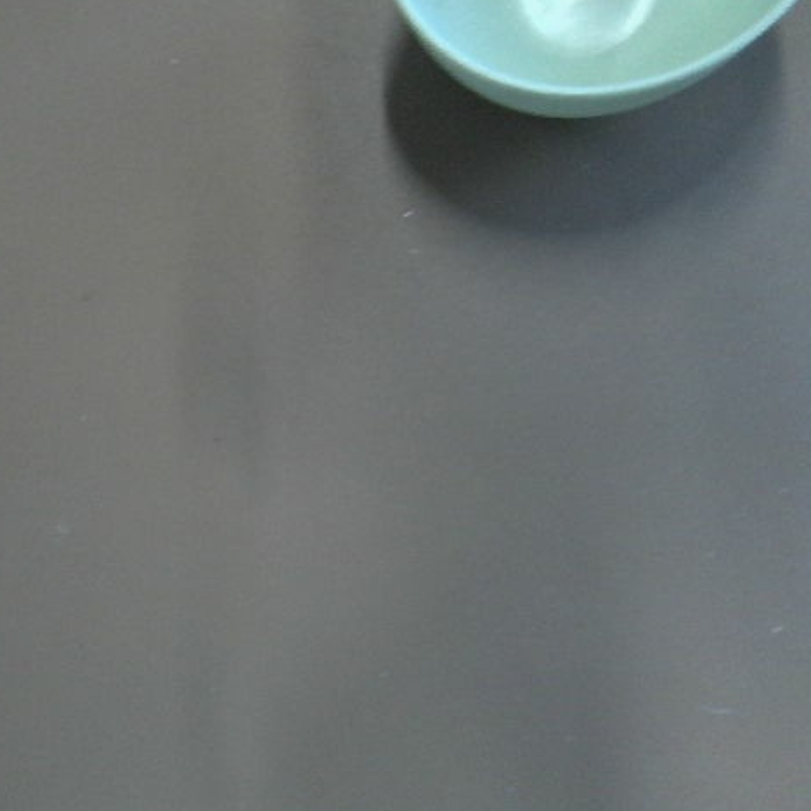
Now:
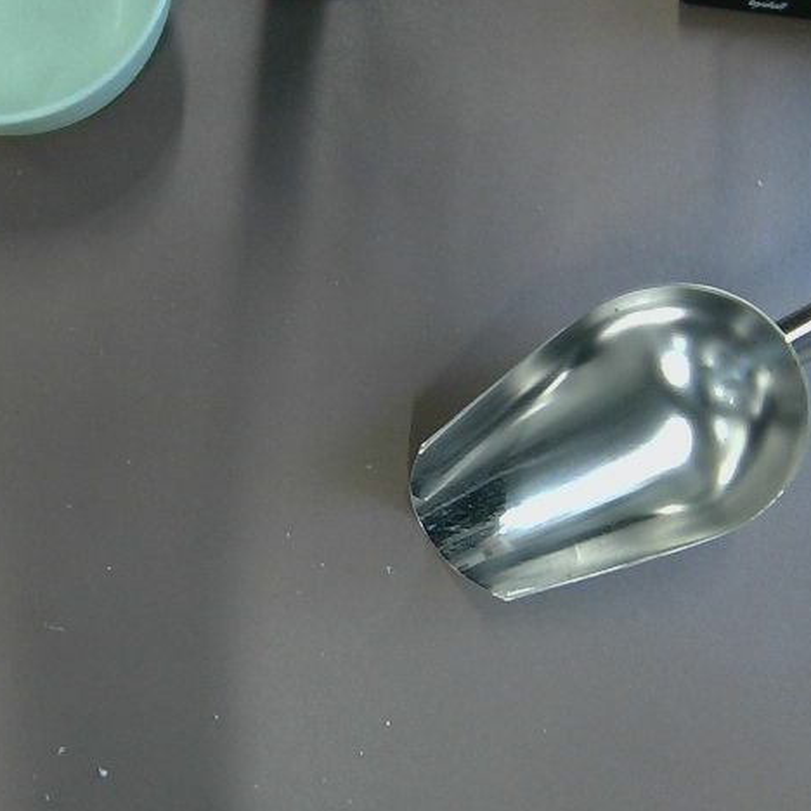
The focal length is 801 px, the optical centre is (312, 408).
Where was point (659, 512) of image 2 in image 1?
out of view
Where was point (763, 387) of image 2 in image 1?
out of view
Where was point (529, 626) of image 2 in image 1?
out of view
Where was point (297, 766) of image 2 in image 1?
out of view
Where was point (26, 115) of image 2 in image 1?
[679, 73]
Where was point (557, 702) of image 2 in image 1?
out of view
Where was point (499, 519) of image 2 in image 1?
out of view
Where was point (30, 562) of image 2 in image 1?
[679, 628]
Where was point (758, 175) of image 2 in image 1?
out of view
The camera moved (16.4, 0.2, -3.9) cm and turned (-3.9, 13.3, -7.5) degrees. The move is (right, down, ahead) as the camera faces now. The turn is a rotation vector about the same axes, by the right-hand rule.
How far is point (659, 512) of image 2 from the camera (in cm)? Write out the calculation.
Same point in image 1: out of view, so can't triangulate
Depth by eye ≈ 31.7 cm
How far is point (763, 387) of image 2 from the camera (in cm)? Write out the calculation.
Same point in image 1: out of view, so can't triangulate
Depth by eye ≈ 30.3 cm
